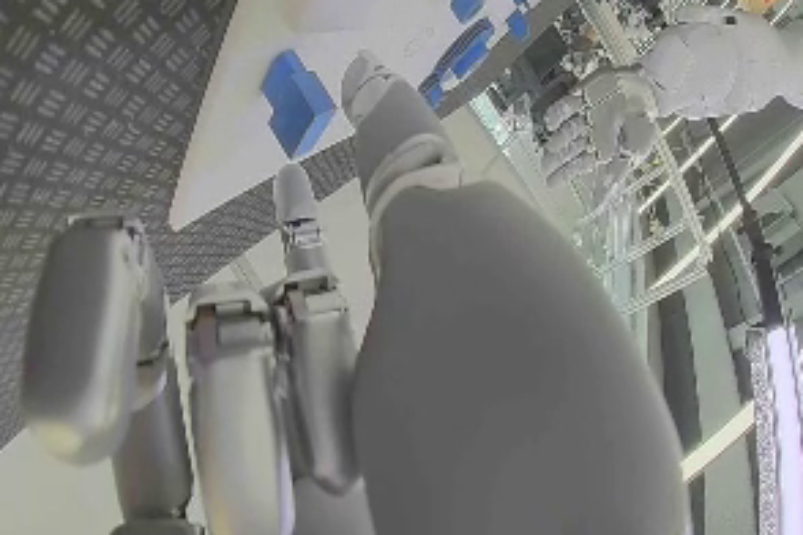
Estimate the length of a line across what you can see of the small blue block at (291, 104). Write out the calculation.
True size ≈ 2.1 cm
Endpoints: (270, 117), (324, 85)
Size in the image = √((324 - 270)² + (117 - 85)²) = 63 px
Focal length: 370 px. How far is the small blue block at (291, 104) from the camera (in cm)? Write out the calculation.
Distance from the camera = focal length × true size / size in the image = 370 × 2.1 / 63 = 12.3 cm
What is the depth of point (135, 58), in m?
0.077
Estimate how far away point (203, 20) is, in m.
0.087
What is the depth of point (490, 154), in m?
1.537
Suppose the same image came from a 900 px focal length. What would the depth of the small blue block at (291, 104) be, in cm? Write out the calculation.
Distance from the camera = focal length × true size / size in the image = 900 × 2.1 / 63 = 30.0 cm
